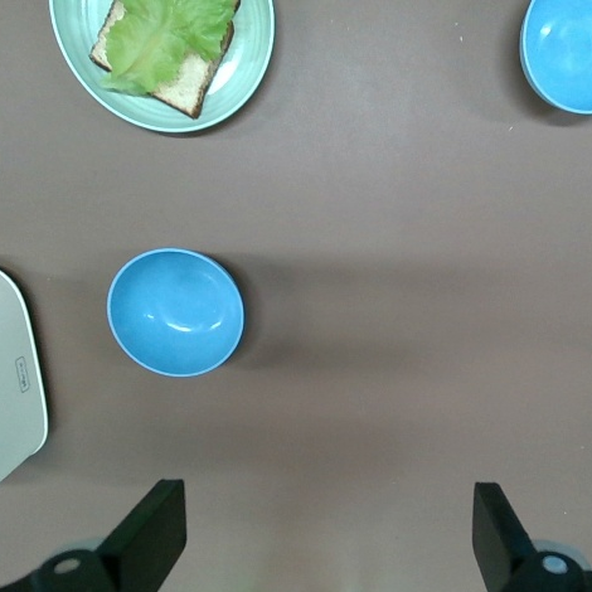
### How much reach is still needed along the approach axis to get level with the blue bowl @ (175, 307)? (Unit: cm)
38.0 centimetres.

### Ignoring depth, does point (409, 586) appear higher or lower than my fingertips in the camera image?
Lower.

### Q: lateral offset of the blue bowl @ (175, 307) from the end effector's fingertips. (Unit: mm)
Left: 198 millimetres.

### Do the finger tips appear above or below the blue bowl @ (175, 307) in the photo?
Below.

